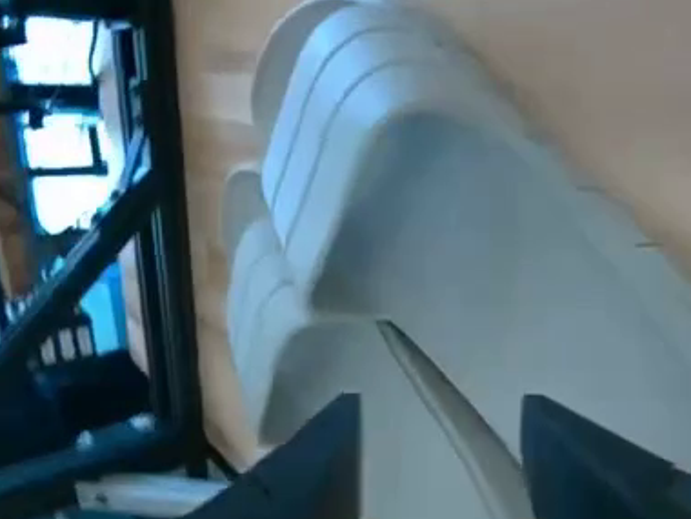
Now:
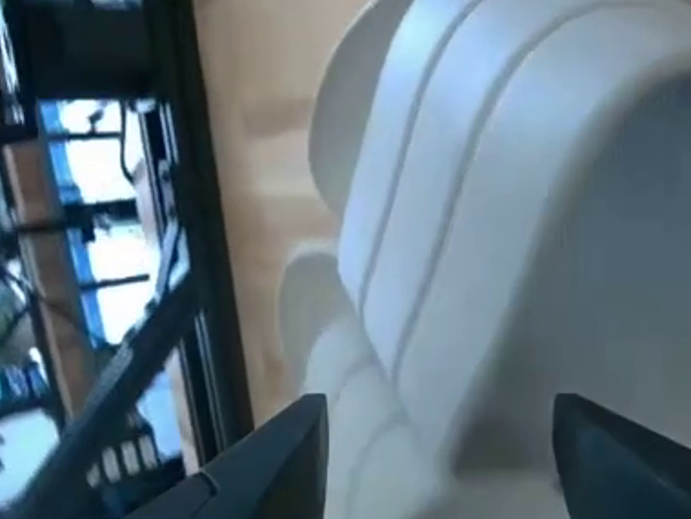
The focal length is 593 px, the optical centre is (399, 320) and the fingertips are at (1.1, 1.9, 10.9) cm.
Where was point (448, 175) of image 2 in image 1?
[319, 141]
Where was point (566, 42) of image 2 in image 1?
[381, 78]
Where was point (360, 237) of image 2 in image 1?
[275, 167]
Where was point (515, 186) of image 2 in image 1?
[340, 157]
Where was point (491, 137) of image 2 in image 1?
[339, 127]
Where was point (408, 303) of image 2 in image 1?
[292, 214]
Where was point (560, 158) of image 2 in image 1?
[359, 146]
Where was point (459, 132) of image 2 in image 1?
[325, 116]
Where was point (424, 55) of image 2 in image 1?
[319, 61]
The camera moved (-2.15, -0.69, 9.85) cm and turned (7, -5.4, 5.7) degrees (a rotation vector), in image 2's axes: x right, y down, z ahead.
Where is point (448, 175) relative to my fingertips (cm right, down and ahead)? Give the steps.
Match in image 1: (319, 141)
Lens distortion: small
With the camera's turn undone = (319, 141) rotated by (-7, 5.4, -5.7) degrees = (364, 224)
Parallax in x = 364 - 448 = -84 px
Pixels from centre = 364 - 399 = -35 px
Depth = (focal length · move right - pixels from centre · move ahead) / parallax = (593 · (-2.15) - (-35) · 9.85) / (-84) = (-1274.95 - (-344.75)) / (-84) = -930.2 / (-84) = 11.1 cm
Right of the camera = (x - centre x) · depth / focal length = (448 - 399) · 11.1 / 593 = 0.9 cm
Down from the camera = (y - centre y) · depth / focal length = (175 - 320) · 11.1 / 593 = -2.7 cm
From the fingertips = (right, down, depth) - fingertips = (0.9, -2.7, 11.1) - (1.1, 1.9, 10.9) = (-0.2, -4.6, 0.2) cm
If I closed now, would that point be between the fingertips? no
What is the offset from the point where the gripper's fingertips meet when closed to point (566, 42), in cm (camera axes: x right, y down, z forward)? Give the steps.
Match in image 1: (381, 78)
Lens distortion: small
With the camera's turn undone = (381, 78) rotated by (-7, 5.4, -5.7) degrees = (417, 159)
Parallax in x = 417 - 566 = -149 px
Pixels from centre = 417 - 399 = 18 px
Depth = (focal length · move right - pixels from centre · move ahead) / parallax = (593 · (-2.15) - 18 · 9.85) / (-149) = (-1274.95 - 177.3) / (-149) = -1452.25 / (-149) = 9.7 cm
Right of the camera = (x - centre x) · depth / focal length = (566 - 399) · 9.7 / 593 = 2.7 cm
Down from the camera = (y - centre y) · depth / focal length = (42 - 320) · 9.7 / 593 = -4.5 cm
From the fingertips = (right, down, depth) - fingertips = (2.7, -4.5, 9.7) - (1.1, 1.9, 10.9) = (1.6, -6.4, -1.2) cm
If I closed now, would that point be between the fingertips? no
